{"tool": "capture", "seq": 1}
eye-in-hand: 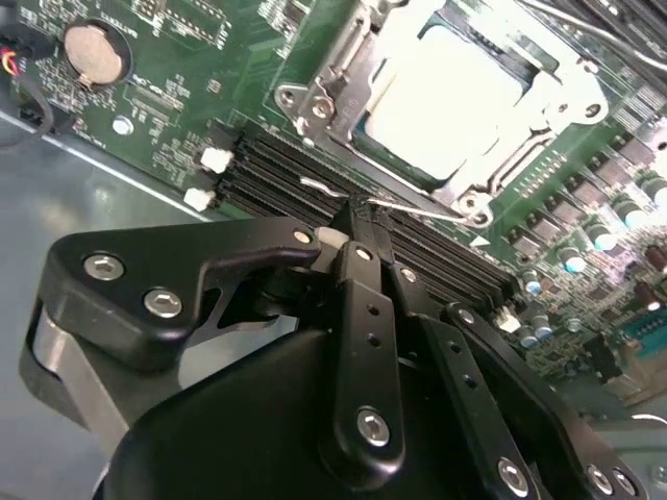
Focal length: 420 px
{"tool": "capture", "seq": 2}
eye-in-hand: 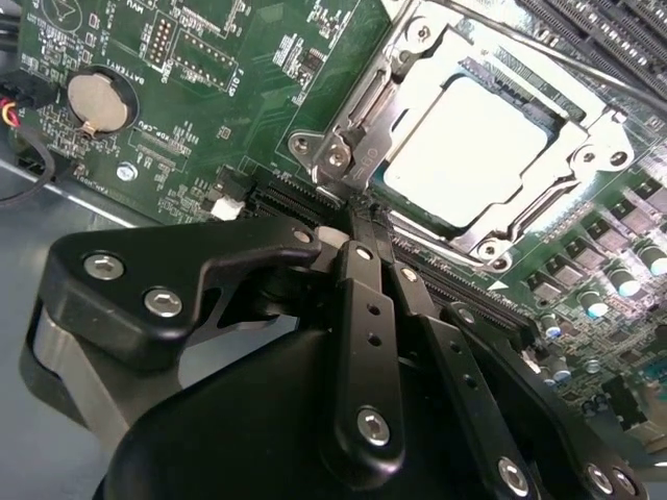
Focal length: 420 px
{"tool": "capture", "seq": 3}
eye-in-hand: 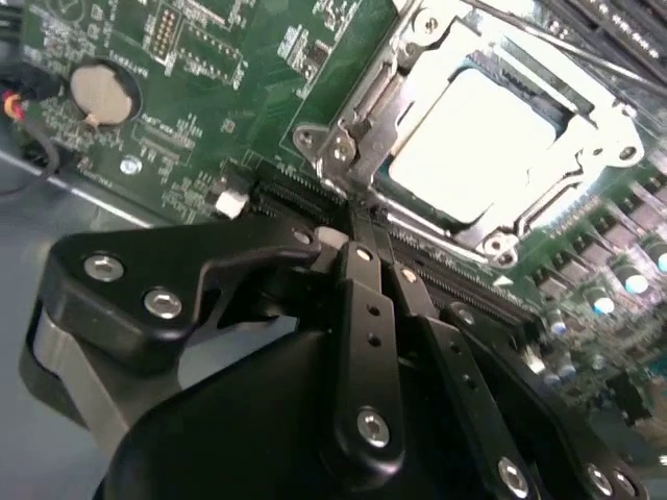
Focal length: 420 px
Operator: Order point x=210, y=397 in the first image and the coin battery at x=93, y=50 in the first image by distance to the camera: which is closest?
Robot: Of the coin battery at x=93, y=50 in the first image and point x=210, y=397 in the first image, the one nearer the lens is point x=210, y=397 in the first image.
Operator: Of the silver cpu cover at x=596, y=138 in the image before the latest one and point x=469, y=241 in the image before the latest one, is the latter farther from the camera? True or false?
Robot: true
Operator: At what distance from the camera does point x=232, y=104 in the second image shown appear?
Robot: Point x=232, y=104 in the second image shown is at a depth of 14.0 centimeters.
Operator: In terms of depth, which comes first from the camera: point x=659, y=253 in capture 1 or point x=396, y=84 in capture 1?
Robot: Between point x=659, y=253 in capture 1 and point x=396, y=84 in capture 1, the lens is nearest to point x=396, y=84 in capture 1.
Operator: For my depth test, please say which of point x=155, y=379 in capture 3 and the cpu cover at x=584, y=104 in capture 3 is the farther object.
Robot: As for point x=155, y=379 in capture 3 and the cpu cover at x=584, y=104 in capture 3, the farther away is the cpu cover at x=584, y=104 in capture 3.
